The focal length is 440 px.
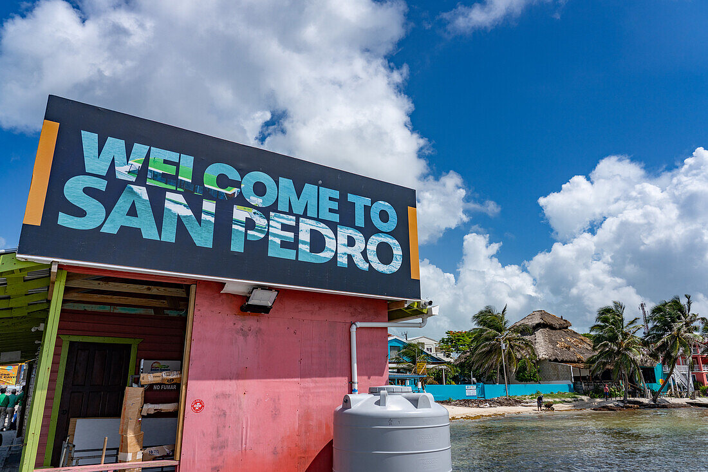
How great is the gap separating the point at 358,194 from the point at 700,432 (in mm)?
25262

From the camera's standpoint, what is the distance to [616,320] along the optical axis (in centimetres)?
4588

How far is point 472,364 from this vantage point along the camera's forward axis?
50.7 metres

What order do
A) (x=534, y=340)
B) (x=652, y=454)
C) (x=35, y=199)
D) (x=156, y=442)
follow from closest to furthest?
(x=35, y=199) → (x=156, y=442) → (x=652, y=454) → (x=534, y=340)

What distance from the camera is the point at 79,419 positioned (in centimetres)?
864

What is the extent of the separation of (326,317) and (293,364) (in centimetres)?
112

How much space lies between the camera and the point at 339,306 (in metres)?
8.87

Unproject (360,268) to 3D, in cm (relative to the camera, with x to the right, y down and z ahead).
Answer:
(14, 66, 883)

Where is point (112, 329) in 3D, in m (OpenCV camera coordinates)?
(-5.52, 2.13, 10.05)

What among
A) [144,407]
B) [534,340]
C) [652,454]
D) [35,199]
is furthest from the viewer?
[534,340]

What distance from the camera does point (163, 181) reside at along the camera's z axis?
714 cm

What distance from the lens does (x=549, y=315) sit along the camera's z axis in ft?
196

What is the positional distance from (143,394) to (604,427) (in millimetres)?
27749

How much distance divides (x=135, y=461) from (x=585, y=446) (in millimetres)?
18414

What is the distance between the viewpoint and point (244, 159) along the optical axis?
26.7 feet

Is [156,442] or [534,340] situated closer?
[156,442]

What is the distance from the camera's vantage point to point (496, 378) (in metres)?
50.5

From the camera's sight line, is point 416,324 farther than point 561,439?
No

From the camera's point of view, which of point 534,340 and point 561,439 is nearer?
point 561,439

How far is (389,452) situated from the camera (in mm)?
6609

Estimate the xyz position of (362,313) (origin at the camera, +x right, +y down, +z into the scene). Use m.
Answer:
(0.17, 1.60, 9.11)

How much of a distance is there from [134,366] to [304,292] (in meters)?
4.69

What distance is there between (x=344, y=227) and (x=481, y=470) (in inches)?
384
